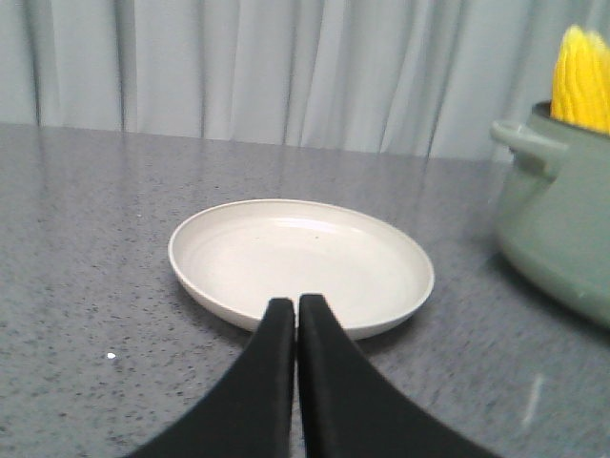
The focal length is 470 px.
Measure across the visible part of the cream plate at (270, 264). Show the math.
Actual span ~ 18.7 cm
Endpoints: (169, 256), (433, 278)
Span in the image = sqrt((433 - 169)**2 + (278 - 256)**2) = 265 px
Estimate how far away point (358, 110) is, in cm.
76.0
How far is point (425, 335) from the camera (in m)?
0.323
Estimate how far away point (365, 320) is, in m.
0.321
